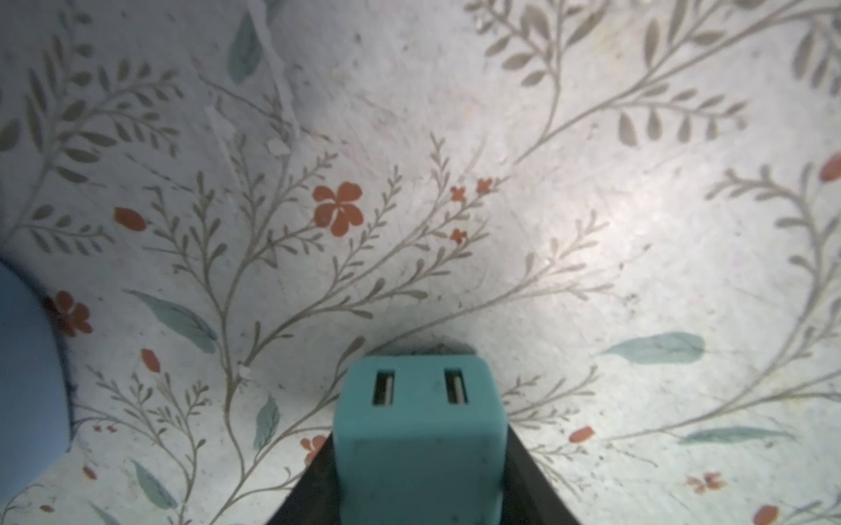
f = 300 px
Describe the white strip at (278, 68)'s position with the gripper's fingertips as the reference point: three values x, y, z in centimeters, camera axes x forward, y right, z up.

(-2.7, -3.2, 9.2)

